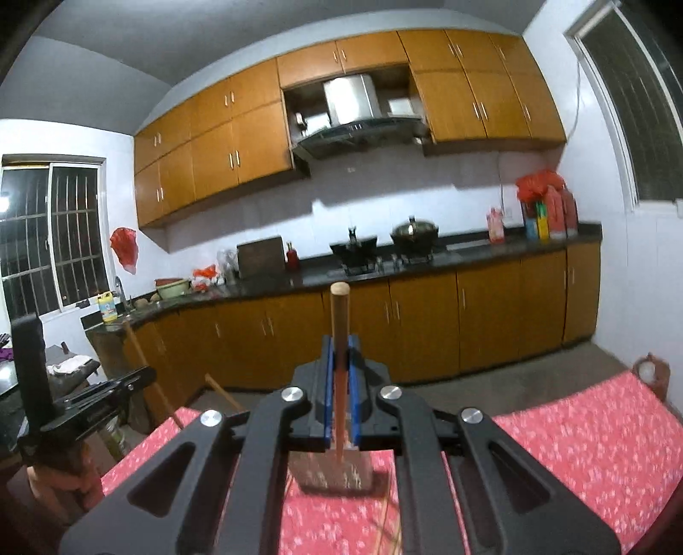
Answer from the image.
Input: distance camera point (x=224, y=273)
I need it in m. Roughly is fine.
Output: 2.1 meters
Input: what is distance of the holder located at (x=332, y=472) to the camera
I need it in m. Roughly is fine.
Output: 0.3 meters
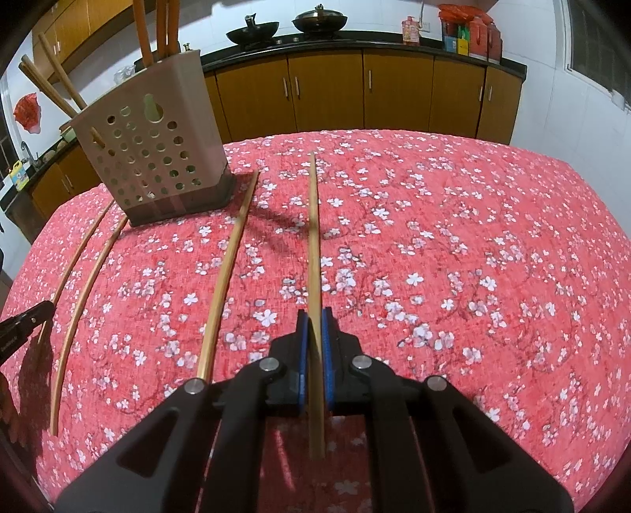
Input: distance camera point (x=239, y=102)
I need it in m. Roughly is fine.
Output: 1.0 meters
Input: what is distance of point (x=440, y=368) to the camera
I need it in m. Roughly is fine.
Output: 0.1 meters
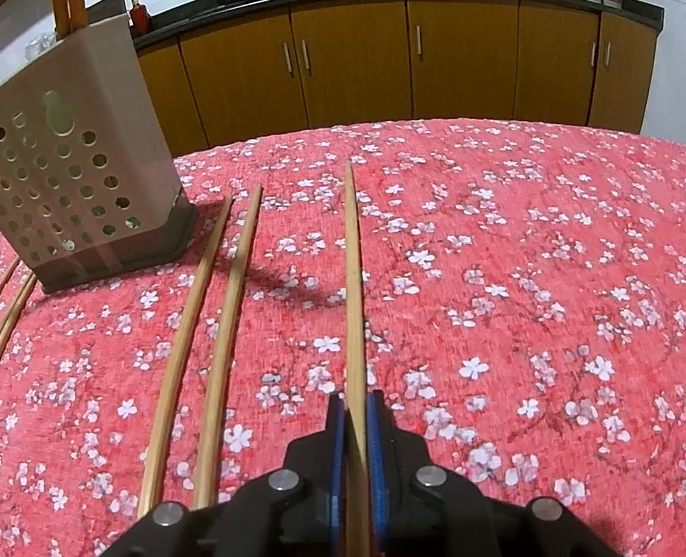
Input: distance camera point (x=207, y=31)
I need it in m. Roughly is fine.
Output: 1.0 meters
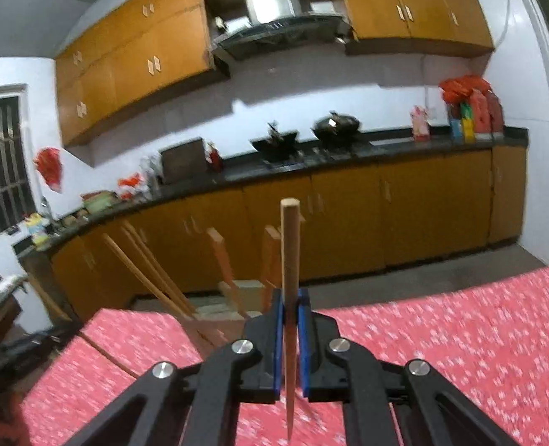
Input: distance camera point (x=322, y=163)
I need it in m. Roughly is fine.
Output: 1.3 meters
